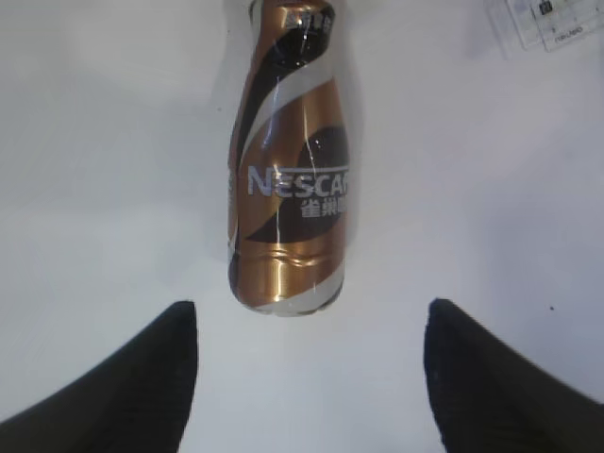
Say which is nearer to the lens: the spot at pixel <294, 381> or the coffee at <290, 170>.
the coffee at <290, 170>
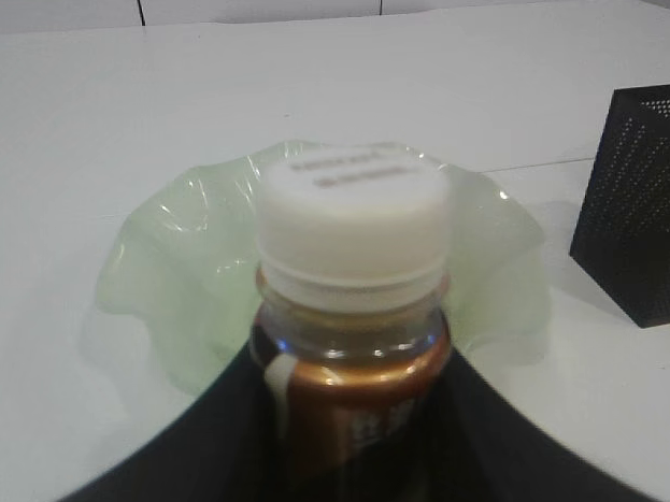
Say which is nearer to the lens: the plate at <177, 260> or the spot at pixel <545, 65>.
the plate at <177, 260>
